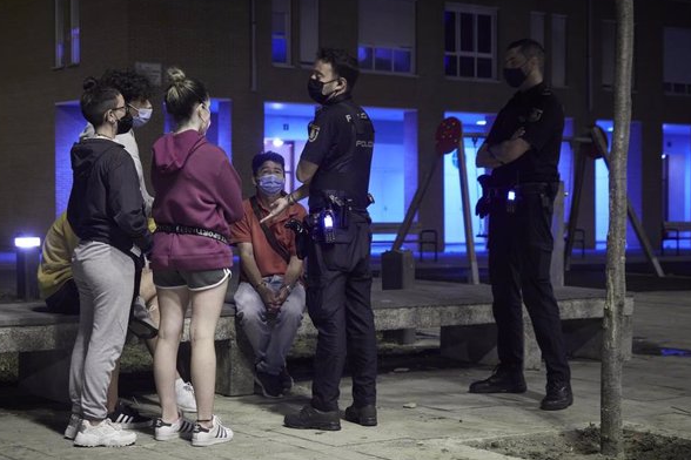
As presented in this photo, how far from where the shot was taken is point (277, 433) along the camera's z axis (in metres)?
5.82

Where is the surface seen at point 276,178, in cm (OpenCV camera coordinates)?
(-44, -32, 728)

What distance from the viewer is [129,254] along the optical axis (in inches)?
222

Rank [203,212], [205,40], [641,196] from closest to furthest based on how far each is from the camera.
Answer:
[203,212]
[205,40]
[641,196]

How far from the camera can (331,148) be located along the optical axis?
6064mm

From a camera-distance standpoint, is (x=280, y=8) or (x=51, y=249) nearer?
(x=51, y=249)

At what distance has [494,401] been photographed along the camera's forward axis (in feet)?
22.7

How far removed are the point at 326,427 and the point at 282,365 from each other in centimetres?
118

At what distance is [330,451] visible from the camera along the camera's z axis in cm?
532

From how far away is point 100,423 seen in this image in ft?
17.8

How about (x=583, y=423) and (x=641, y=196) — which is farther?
(x=641, y=196)

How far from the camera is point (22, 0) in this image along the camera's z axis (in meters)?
33.6

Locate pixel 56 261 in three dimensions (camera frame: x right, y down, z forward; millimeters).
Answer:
(-1584, 171, 6279)

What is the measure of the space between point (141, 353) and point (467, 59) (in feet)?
91.7

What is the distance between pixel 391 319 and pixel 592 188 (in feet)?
103

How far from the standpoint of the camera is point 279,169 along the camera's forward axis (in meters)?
7.34

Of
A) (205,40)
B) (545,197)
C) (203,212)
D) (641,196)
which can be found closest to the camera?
(203,212)

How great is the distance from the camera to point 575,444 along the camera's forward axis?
564 centimetres

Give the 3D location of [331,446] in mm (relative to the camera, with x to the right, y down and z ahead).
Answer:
(-65, 1035, 5465)

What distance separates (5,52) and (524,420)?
101 feet

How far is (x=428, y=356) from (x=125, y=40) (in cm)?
2130

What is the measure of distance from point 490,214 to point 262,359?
1.69 meters

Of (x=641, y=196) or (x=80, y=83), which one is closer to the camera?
(x=80, y=83)
